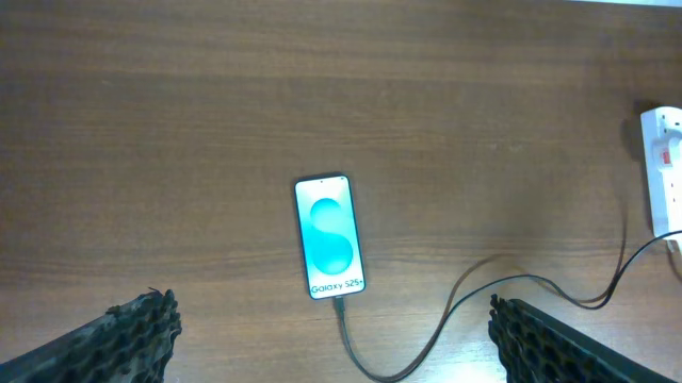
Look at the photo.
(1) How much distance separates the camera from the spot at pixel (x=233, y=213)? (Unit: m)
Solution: Estimated at 0.458 m.
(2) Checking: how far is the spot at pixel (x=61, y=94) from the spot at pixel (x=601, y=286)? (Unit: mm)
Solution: Around 808 mm, point to point.
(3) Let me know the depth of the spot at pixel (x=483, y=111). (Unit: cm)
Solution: It's 52.5 cm away.
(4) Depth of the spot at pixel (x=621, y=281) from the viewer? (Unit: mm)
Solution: 522 mm from the camera.
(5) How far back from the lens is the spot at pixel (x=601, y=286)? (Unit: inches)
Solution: Close to 20.3 in.
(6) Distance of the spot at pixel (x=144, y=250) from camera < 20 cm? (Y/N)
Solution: N.
